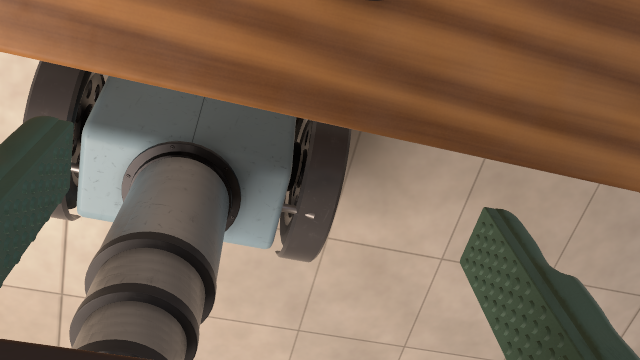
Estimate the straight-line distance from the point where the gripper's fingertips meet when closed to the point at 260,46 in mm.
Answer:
299

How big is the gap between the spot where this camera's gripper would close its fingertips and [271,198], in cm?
80.4

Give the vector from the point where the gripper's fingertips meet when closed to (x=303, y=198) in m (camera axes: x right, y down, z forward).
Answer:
(-0.019, 0.028, 0.821)

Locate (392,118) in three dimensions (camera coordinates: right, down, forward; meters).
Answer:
(0.061, -0.051, 0.464)

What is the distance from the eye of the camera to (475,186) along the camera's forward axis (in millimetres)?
1395

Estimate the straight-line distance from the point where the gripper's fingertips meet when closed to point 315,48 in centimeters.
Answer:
30.0

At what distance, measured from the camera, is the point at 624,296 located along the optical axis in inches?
62.73

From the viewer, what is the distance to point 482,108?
46.4 centimetres

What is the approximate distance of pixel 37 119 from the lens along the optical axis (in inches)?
5.24

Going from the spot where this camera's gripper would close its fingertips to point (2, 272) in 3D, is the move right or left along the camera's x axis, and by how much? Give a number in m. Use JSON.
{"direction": "left", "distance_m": 0.053}

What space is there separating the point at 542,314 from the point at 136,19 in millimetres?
378

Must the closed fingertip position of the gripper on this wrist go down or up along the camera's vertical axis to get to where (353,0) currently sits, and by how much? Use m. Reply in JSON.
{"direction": "up", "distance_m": 0.140}

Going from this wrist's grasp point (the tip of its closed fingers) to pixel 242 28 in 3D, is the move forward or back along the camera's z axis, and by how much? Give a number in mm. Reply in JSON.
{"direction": "forward", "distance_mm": 270}

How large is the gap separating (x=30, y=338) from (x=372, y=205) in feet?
3.310

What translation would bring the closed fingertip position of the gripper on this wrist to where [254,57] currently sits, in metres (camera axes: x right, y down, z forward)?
(-0.041, -0.100, 0.281)

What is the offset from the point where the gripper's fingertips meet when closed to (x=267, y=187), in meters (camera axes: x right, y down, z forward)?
(-0.079, 0.008, 0.790)

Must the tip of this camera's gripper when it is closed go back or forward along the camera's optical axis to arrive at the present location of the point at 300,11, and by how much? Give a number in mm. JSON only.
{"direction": "forward", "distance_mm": 267}

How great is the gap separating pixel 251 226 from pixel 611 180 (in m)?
0.614

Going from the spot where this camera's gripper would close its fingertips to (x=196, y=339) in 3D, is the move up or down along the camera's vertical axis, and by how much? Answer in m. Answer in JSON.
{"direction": "down", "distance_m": 0.178}

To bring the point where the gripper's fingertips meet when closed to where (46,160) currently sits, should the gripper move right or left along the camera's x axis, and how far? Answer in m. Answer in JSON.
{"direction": "left", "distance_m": 0.051}
